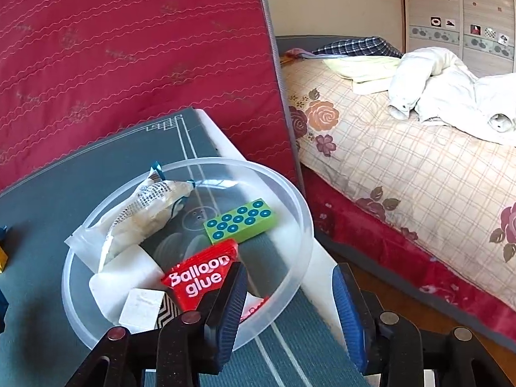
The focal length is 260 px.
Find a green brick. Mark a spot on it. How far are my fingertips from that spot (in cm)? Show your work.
Where the fingertips would meet: pixel (289, 273), depth ≈ 12.9 cm
Green brick: pixel (246, 221), depth ≈ 21.8 cm
Ahead = object depth - fingertip depth = 21.8 - 12.9 = 8.9 cm
Right of the fingertips ≈ -3.6 cm
Down from the fingertips ≈ -2.0 cm
Distance = √(ahead² + right² + down²) = √(8.9² + (-3.6)² + (-2.0)²) = 9.8 cm
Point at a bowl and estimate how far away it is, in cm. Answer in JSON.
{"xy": [277, 257], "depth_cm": 20.9}
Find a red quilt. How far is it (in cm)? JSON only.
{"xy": [119, 33], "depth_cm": 48.2}
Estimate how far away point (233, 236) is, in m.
0.210
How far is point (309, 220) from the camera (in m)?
0.193
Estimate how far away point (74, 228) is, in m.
0.246
